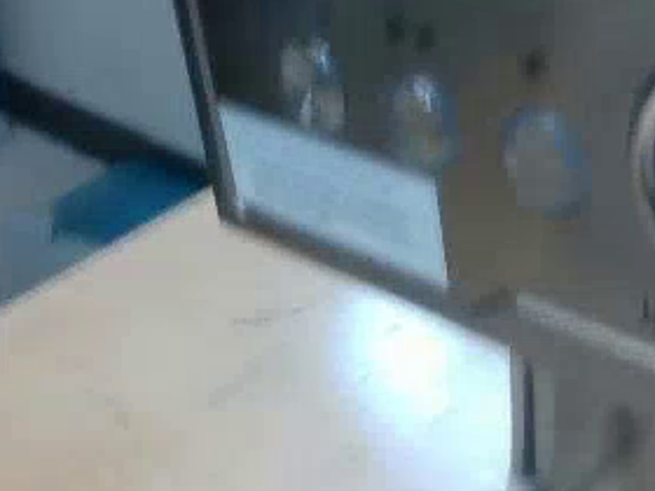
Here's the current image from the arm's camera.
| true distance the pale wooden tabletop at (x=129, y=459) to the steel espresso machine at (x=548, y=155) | 42.7 cm. |
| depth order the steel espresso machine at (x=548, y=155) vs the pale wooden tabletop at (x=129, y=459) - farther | The pale wooden tabletop. |
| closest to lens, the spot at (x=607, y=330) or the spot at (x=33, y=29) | The spot at (x=607, y=330). |
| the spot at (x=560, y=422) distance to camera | 46.8 cm. |
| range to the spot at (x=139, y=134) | 246.0 cm. |
